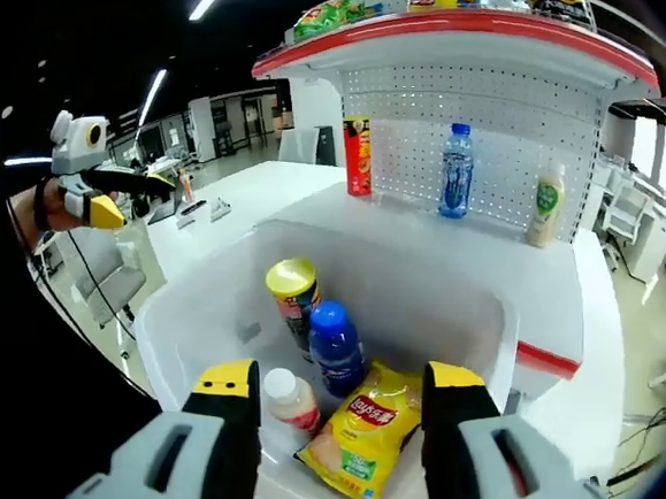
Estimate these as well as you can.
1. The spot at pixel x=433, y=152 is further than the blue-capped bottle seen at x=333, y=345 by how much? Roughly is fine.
The spot at pixel x=433, y=152 is 27 centimeters farther back.
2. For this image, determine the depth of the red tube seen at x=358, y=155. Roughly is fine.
Close to 57 centimeters.
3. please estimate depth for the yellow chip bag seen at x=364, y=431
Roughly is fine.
I'd say 21 centimeters.
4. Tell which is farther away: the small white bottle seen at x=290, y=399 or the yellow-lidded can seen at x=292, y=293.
It's the yellow-lidded can.
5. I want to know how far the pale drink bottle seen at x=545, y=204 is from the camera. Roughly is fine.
Approximately 32 centimeters.
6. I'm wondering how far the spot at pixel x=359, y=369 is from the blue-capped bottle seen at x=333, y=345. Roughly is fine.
The distance is about 7 centimeters.
